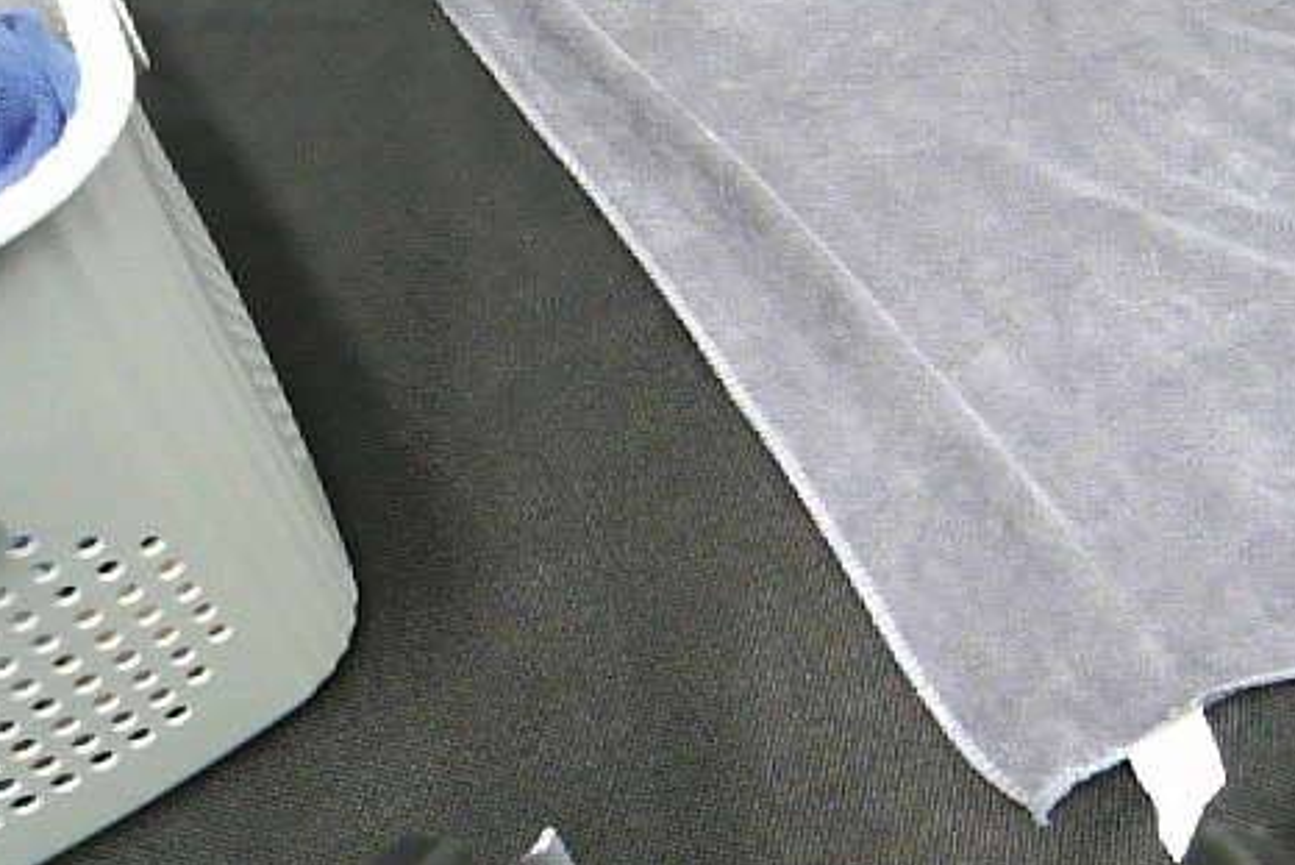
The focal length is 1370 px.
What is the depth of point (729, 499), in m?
0.435
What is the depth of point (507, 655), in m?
0.406
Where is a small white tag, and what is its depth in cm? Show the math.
Pixel: (1176, 763)
Edges: (1153, 800), (1225, 770)
Apparent span = √((1225 - 1153)² + (800 - 770)²) = 78 px
Physical span ≈ 2.2 cm
Depth = focal length × physical span / apparent span = 1370 × 2.2 / 78 = 38.6 cm
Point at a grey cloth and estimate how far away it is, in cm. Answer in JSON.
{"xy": [1165, 346], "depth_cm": 46.2}
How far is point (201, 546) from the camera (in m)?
0.327
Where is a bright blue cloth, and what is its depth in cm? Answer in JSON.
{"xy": [9, 76], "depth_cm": 43.2}
